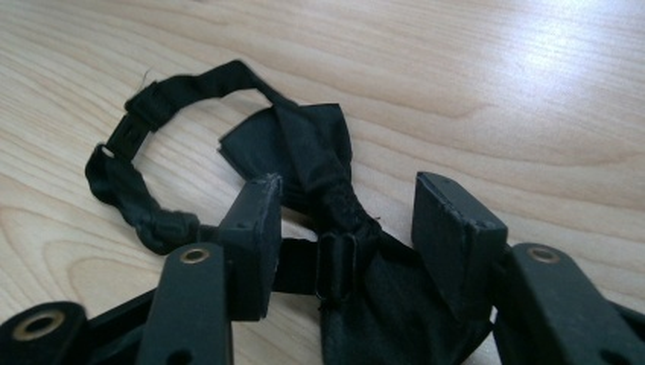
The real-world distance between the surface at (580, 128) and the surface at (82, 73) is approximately 8.9 in.
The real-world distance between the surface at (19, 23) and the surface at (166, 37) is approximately 3.8 in.
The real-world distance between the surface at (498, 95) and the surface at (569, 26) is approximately 2.2 in.
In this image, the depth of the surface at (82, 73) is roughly 6.5 in.
